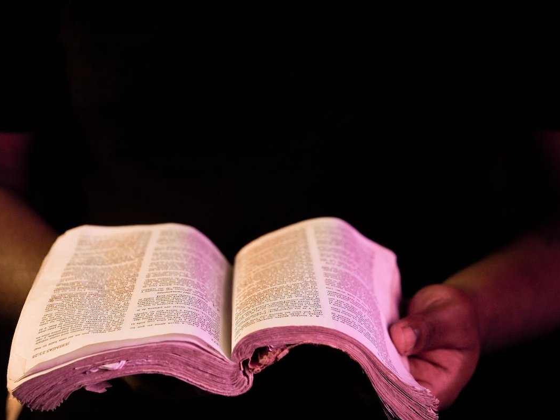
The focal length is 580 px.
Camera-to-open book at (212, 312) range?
15.8 inches.
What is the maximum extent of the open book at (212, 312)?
9.8 inches.
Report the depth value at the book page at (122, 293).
16.1 inches.
